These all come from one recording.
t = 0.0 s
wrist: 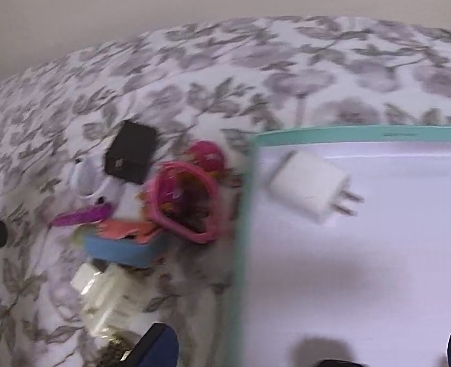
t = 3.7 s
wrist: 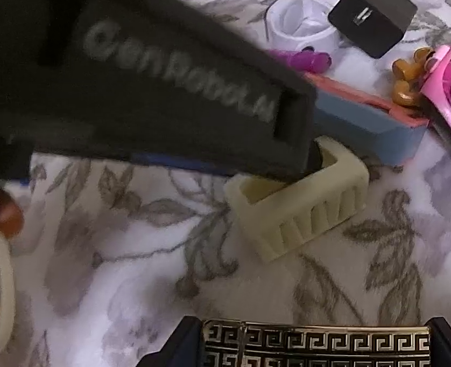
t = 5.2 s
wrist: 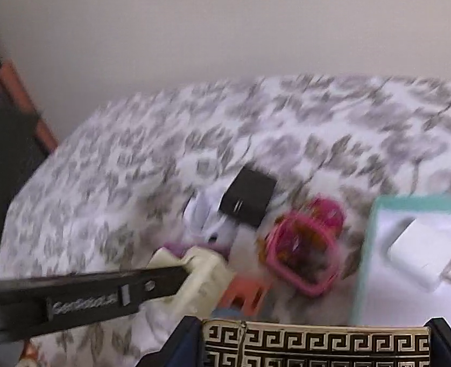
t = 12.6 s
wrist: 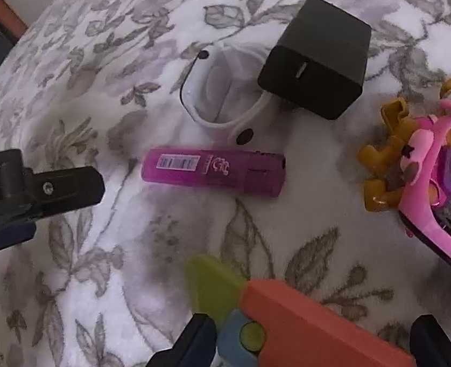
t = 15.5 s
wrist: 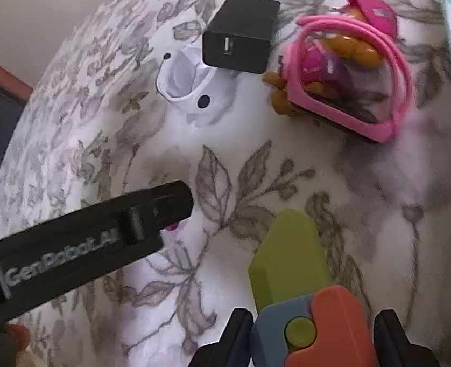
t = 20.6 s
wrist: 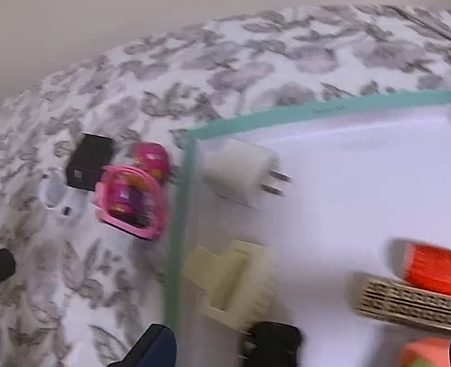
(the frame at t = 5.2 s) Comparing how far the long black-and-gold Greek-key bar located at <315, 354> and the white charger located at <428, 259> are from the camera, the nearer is the long black-and-gold Greek-key bar.
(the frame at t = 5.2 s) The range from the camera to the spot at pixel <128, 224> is 42cm.
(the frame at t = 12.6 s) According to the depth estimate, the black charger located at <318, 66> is 13cm from the camera.
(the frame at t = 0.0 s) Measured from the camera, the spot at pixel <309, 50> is 36cm away.
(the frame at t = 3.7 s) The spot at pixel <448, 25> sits 18cm from the camera.
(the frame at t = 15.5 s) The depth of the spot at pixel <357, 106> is 16cm.
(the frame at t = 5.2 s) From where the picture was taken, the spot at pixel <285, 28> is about 50cm away.
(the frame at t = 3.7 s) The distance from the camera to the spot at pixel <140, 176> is 19cm.
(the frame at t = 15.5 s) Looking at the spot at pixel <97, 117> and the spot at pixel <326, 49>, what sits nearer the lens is the spot at pixel <326, 49>.
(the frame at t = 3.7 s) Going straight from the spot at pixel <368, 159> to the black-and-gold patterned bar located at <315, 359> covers 10cm.
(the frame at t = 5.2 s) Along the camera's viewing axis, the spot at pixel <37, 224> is 57cm out.
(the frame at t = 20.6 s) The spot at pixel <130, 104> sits 40cm from the camera.
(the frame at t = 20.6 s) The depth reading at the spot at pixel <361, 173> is 23cm.
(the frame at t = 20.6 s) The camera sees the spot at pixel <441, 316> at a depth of 14cm.
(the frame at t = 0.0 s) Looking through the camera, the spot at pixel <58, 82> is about 54cm away.
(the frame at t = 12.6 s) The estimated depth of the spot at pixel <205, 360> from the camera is 10cm.
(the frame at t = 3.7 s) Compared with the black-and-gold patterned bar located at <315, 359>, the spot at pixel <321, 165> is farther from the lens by 4cm.
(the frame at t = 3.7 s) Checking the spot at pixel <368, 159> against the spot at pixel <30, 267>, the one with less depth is the spot at pixel <368, 159>.
